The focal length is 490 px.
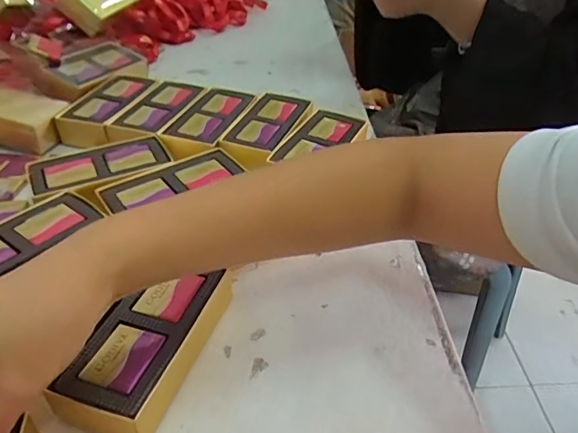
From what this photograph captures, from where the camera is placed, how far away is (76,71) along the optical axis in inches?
21.52

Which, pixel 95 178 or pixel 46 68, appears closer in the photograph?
pixel 95 178

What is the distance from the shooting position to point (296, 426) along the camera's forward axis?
271mm

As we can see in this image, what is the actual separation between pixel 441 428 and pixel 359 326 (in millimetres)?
81

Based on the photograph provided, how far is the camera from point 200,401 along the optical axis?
0.28 metres

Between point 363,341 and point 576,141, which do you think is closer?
point 576,141

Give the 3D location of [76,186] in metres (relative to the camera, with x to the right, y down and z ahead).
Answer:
(-0.170, -0.024, 0.390)

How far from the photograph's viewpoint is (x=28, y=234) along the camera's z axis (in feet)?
1.14

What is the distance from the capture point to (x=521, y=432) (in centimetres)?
102.7

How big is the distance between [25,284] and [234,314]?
0.14 meters

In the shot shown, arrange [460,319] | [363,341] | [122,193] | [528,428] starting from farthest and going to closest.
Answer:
[460,319]
[528,428]
[122,193]
[363,341]

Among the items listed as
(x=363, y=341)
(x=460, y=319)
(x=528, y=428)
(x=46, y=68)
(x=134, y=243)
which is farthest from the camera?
(x=460, y=319)

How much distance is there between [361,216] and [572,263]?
0.375ft

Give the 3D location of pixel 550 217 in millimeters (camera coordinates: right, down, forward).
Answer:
(127, 0, 238)

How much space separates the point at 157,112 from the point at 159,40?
0.28 m

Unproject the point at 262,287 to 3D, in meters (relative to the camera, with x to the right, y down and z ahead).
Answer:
(-0.019, 0.050, 0.346)

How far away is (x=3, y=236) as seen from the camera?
0.34 m

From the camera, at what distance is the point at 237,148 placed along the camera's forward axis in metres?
0.44

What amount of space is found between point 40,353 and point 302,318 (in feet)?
0.55

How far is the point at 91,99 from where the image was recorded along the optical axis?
0.52 m

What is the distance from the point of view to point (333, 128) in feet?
1.56

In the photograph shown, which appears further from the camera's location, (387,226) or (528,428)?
(528,428)

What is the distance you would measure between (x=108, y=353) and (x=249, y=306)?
0.323ft
